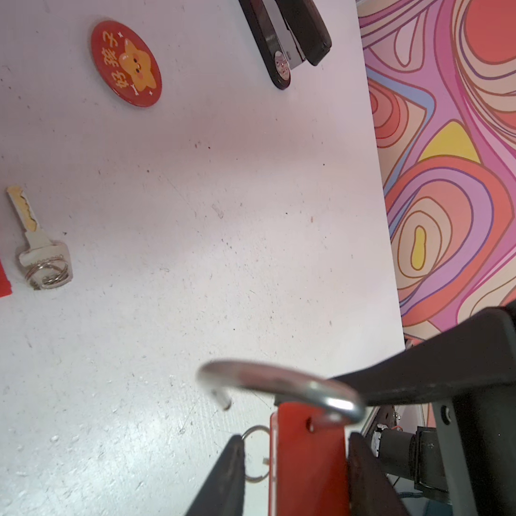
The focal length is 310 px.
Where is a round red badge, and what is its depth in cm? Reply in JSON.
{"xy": [122, 54], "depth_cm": 21.0}
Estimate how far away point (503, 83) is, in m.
0.569
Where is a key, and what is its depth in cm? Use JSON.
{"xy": [44, 259], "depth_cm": 17.1}
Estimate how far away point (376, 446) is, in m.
0.510
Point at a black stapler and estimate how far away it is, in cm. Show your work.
Position in the image: (287, 25)
Endpoints: (257, 46), (322, 19)
Span in pixels = √((322 - 257)² + (46 - 19)²) = 70 px
Actual span ≈ 7.3 cm
Distance from the camera = focal length · actual span / span in pixels = 310 · 7.3 / 70 = 32.3 cm
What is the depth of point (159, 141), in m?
0.237
